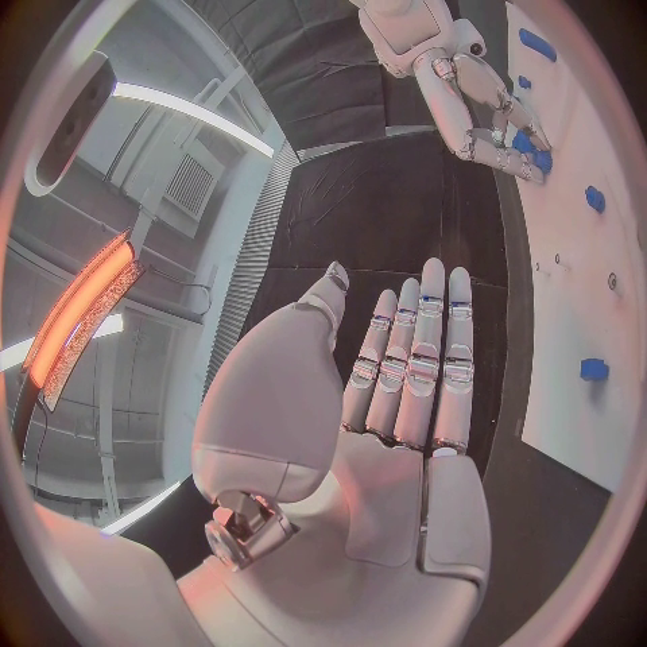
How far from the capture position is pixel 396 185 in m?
0.78

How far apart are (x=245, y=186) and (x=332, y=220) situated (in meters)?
1.54

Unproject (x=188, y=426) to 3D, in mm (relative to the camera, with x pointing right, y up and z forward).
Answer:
(-1317, -771, 1342)

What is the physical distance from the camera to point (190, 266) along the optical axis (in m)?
2.01

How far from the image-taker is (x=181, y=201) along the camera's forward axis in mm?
1625

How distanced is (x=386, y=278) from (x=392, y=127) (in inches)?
35.13

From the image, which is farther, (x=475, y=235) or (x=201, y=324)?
(x=201, y=324)

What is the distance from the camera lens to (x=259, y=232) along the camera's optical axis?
1.41 metres

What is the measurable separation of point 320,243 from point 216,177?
218.1cm

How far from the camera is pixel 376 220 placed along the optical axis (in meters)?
0.81

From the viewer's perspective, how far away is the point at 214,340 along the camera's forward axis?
146.3cm

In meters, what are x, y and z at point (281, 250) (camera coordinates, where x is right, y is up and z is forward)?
(-0.295, 0.394, 1.127)

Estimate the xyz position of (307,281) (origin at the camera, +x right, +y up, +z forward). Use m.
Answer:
(-0.098, 0.191, 0.957)

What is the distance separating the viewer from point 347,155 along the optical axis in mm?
1006

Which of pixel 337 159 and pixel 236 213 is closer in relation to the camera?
pixel 337 159

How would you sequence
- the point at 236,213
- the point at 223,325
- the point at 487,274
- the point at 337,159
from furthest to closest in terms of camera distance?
the point at 236,213 → the point at 223,325 → the point at 337,159 → the point at 487,274

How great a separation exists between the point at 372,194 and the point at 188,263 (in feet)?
7.83

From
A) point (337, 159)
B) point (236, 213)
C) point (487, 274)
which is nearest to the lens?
point (487, 274)

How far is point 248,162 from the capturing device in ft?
6.21

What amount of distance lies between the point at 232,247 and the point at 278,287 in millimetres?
958

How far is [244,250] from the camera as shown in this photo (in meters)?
1.48

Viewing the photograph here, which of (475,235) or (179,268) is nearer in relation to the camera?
(475,235)

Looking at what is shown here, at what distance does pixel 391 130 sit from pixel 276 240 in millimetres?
977
